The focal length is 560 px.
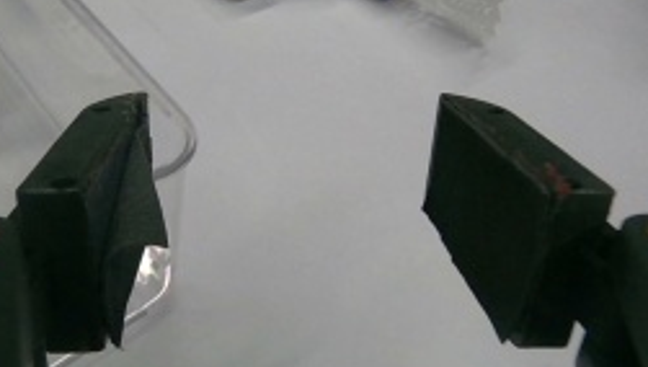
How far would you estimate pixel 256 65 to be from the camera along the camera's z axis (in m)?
0.257

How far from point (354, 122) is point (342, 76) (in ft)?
0.095

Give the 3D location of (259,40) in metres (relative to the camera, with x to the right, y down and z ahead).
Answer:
(-0.032, -0.070, 0.269)

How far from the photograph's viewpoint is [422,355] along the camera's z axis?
194 mm

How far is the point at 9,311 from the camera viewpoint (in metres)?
0.059

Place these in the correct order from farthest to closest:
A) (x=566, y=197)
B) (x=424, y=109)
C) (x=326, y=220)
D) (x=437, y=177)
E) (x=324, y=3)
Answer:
1. (x=324, y=3)
2. (x=424, y=109)
3. (x=326, y=220)
4. (x=437, y=177)
5. (x=566, y=197)

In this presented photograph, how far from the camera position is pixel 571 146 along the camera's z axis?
278 mm

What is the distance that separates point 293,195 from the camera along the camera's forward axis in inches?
8.63

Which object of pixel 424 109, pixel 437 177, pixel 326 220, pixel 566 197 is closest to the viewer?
pixel 566 197

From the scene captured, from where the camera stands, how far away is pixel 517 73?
302 millimetres

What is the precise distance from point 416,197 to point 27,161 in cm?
15.2

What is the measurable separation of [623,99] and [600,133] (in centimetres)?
3.7

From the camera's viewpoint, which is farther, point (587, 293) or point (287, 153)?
point (287, 153)

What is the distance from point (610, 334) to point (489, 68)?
0.239m

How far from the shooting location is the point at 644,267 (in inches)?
2.88

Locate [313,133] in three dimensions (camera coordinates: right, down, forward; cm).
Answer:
(-0.5, -2.2, 24.1)

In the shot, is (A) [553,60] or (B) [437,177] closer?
(B) [437,177]

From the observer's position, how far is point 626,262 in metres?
0.077

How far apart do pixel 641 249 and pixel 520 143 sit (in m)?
0.026

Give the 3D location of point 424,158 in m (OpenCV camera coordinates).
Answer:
(0.043, -0.011, 0.249)

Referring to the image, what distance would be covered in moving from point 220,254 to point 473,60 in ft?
0.582

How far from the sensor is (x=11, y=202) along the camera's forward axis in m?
0.185

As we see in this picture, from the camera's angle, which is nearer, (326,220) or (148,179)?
(148,179)
